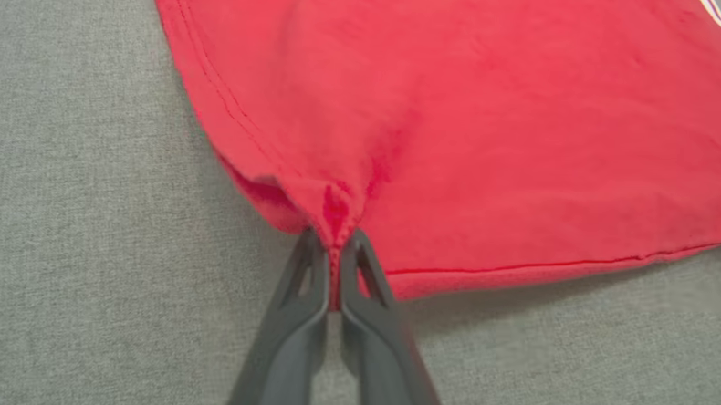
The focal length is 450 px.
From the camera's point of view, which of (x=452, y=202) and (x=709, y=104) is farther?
(x=709, y=104)

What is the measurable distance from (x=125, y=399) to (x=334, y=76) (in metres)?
0.175

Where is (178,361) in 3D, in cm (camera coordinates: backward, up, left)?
(-16.7, -6.3, 7.2)

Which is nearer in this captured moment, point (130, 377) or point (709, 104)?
point (130, 377)

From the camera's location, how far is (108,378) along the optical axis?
15.9cm

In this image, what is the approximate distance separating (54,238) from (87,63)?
10.3cm

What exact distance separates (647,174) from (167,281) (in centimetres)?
25.3

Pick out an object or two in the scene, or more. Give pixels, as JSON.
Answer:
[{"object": "red cloth", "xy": [334, 212]}]

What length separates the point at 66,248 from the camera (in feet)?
0.574

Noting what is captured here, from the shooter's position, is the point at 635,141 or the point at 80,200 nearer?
the point at 80,200

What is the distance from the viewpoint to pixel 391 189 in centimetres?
21.7

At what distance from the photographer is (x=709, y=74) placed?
31.4 centimetres

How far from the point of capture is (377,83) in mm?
244

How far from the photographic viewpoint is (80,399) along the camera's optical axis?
0.154 meters

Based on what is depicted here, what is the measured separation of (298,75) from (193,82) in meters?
0.054

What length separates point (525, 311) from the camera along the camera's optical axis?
0.690ft

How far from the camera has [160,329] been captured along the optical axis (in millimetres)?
170

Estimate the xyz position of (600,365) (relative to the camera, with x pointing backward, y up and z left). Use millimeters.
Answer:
(-211, -76, -111)
